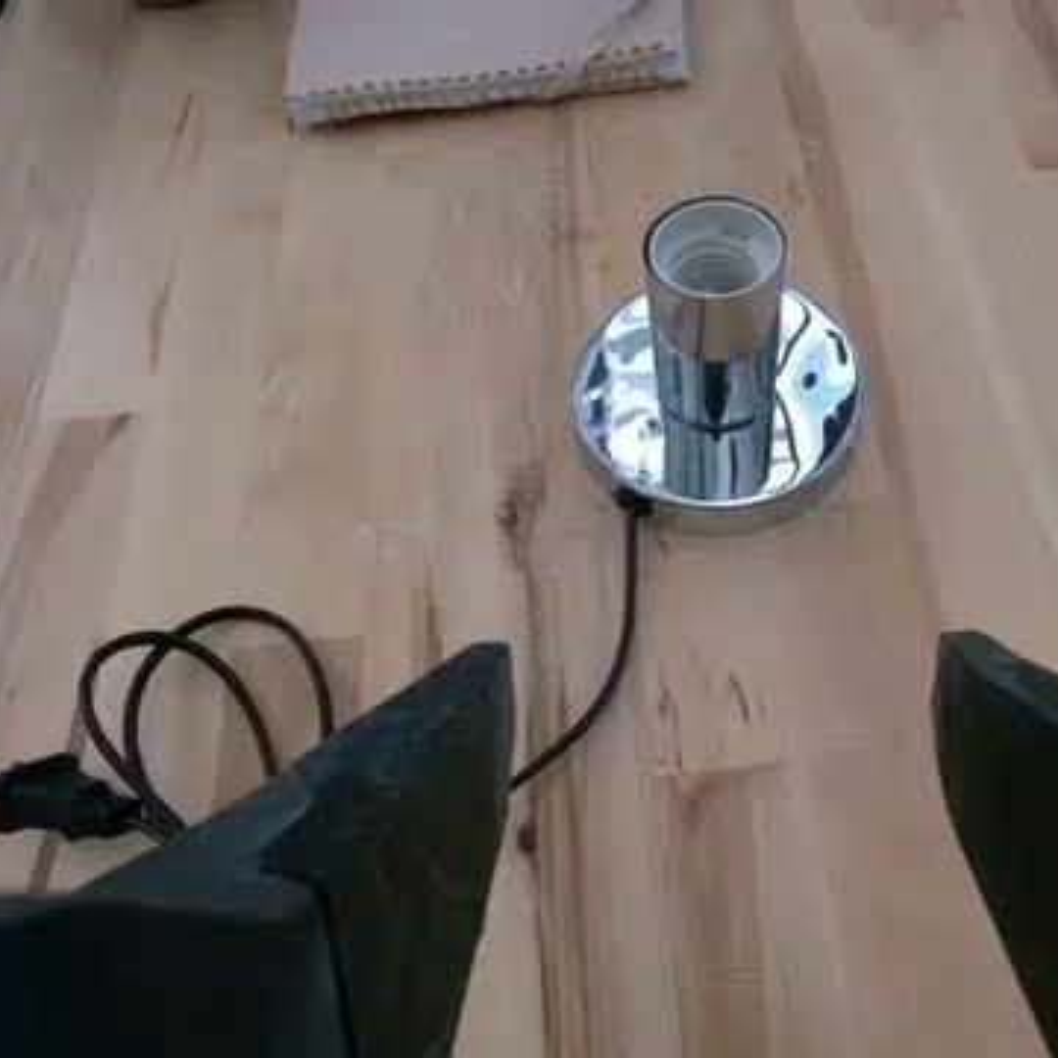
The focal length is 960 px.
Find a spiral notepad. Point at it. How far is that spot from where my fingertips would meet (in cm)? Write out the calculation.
Where the fingertips would meet: pixel (721, 691), depth ≈ 10.9 cm
Spiral notepad: pixel (389, 57), depth ≈ 45.1 cm
Ahead = object depth - fingertip depth = 45.1 - 10.9 = 34.2 cm
Right of the fingertips ≈ -12.4 cm
Down from the fingertips ≈ -24.3 cm
Total distance = sqrt(ahead^2 + right^2 + down^2) = sqrt(34.2^2 + (-12.4)^2 + (-24.3)^2) = 43.7 cm
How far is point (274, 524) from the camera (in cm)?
32.8
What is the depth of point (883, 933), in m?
0.246
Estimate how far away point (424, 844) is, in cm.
7.4
